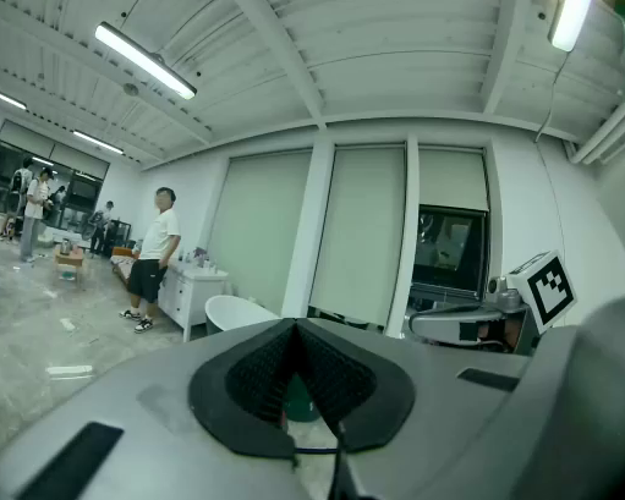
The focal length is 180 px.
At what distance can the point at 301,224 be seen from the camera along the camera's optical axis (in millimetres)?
1867

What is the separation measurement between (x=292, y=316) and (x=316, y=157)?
1704mm

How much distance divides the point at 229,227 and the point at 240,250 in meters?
0.41

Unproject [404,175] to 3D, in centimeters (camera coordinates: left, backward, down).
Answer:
(-94.1, -169.7, -72.9)

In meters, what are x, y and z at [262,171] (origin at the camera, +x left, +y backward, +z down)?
(0.687, -2.354, -1.086)

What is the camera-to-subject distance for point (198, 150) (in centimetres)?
260.7

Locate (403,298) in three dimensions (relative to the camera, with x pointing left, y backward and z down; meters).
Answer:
(-0.736, -1.449, 0.406)

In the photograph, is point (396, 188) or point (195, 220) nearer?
point (396, 188)

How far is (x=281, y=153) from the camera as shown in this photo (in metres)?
2.27

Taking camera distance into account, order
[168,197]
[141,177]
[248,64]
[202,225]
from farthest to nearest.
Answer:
[141,177]
[202,225]
[168,197]
[248,64]

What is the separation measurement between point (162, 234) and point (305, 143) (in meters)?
1.94

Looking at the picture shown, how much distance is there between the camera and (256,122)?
207.3 cm

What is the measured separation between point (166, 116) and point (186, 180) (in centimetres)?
128.8

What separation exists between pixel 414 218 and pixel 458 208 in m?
0.52

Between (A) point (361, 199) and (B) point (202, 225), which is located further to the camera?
(B) point (202, 225)

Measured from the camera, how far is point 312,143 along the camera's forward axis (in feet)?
6.60

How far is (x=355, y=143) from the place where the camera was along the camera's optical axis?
1883 millimetres

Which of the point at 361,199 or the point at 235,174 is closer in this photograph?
the point at 361,199

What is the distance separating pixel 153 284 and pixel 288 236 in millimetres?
1594

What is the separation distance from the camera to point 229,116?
1.97 meters

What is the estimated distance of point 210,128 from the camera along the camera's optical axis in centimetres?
227.4

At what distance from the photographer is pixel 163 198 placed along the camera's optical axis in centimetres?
157.3

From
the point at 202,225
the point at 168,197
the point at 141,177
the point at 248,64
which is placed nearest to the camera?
the point at 248,64
